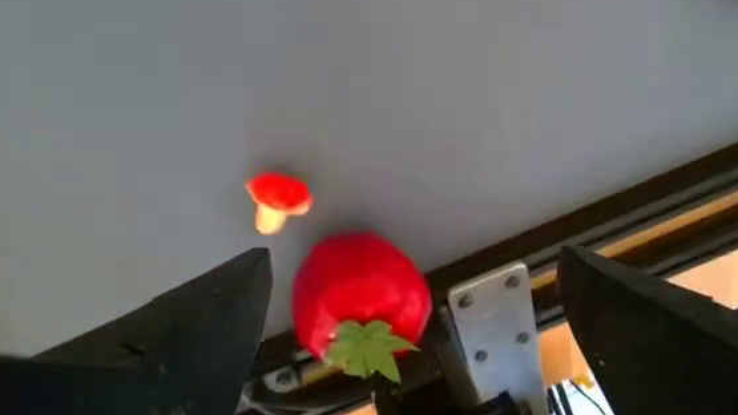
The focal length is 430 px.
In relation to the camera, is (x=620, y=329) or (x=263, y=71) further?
(x=263, y=71)

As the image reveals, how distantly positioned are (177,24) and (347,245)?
12.0cm

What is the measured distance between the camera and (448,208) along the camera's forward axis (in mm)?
247

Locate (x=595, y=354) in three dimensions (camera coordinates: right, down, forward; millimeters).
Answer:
(50, 32, 95)

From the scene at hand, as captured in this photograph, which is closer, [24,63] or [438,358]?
[24,63]

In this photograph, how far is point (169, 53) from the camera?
17.9cm

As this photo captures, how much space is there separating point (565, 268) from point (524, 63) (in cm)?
13.9

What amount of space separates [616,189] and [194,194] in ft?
0.801

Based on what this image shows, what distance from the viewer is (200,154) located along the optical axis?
203 mm

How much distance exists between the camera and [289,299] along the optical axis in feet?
0.841

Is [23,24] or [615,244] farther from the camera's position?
[615,244]

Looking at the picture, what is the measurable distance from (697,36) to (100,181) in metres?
0.308

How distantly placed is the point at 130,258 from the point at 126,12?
120 mm

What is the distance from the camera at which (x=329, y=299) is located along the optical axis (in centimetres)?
18.9

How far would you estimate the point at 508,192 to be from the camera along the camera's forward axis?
0.250m

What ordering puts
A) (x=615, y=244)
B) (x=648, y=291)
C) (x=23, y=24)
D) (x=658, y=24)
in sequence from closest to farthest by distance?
(x=648, y=291), (x=23, y=24), (x=658, y=24), (x=615, y=244)

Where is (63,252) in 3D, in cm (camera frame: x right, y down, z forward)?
(-15.2, 2.2, 21.4)

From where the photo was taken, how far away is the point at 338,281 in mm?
191

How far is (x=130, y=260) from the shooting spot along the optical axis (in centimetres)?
22.4

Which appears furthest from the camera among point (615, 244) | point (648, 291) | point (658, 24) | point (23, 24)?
point (615, 244)

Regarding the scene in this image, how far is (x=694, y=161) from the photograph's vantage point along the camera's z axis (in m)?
0.266

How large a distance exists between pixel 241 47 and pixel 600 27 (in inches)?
6.78

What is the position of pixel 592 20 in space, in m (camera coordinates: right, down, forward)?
(0.109, -0.091, 0.207)
